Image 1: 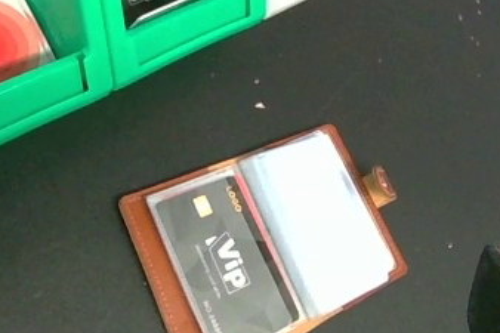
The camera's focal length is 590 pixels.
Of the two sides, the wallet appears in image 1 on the left.
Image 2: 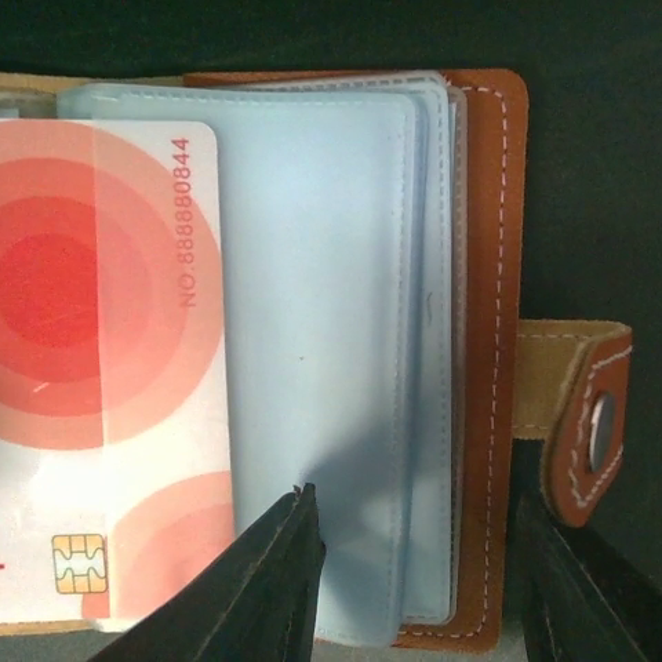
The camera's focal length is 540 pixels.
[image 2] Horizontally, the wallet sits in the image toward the right.
